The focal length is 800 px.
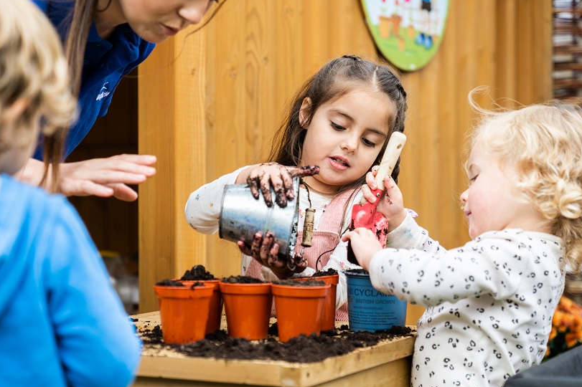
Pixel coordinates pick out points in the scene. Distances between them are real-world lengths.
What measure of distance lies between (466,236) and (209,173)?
2.20 metres

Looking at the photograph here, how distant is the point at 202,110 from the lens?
2474 millimetres

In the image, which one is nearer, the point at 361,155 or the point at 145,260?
the point at 361,155

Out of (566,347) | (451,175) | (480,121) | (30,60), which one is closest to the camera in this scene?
(30,60)

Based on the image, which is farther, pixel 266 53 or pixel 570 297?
pixel 570 297

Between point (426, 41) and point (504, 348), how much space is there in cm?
254

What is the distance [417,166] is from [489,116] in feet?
5.86

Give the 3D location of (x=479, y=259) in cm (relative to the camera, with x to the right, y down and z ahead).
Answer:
(34, 12, 142)

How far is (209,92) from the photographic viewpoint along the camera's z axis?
2.55 m

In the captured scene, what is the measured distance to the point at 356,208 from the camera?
1667 mm

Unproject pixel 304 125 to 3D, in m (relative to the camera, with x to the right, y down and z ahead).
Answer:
(0.04, -0.18, 2.13)

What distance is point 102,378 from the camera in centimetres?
94

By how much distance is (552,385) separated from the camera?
1172 millimetres

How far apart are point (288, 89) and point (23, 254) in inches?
83.0

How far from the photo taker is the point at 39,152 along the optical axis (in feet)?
5.76

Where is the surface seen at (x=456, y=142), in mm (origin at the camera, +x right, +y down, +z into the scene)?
(873, -271, 4212)

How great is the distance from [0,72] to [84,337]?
310 mm

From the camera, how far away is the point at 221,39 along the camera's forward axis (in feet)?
8.57

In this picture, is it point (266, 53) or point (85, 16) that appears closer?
point (85, 16)

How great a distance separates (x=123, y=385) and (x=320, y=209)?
1.12 meters

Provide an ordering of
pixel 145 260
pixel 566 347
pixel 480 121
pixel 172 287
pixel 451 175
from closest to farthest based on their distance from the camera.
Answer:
pixel 172 287
pixel 480 121
pixel 145 260
pixel 566 347
pixel 451 175

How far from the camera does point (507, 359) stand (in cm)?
148

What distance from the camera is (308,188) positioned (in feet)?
6.89
